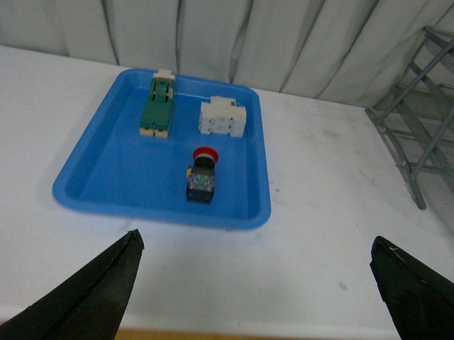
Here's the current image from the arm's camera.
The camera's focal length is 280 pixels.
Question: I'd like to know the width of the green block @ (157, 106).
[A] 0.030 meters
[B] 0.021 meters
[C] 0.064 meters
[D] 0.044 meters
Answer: D

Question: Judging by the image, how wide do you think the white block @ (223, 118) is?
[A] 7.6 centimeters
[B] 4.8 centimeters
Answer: A

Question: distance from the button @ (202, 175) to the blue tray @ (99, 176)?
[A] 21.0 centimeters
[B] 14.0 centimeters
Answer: B

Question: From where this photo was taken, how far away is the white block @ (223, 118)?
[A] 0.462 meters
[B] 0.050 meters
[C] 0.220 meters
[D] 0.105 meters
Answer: A

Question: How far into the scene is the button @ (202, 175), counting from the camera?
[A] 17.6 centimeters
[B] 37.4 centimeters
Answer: B

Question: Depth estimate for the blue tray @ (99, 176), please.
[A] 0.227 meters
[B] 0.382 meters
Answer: B

